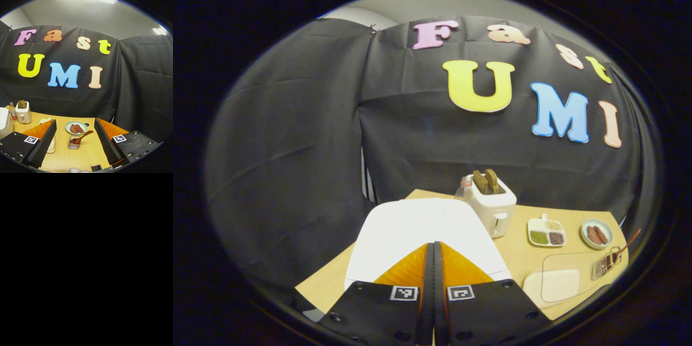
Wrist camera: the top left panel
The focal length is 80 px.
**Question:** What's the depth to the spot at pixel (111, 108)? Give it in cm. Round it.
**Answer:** Roughly 98 cm.

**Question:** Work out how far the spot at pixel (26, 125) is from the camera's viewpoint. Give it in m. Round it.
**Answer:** The camera is 0.43 m from the spot at pixel (26, 125).

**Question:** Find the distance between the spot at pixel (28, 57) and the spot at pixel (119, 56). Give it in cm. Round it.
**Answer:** Close to 121 cm.

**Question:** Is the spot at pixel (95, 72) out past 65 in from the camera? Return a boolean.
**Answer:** False

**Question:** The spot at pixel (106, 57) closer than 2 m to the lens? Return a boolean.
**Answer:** True

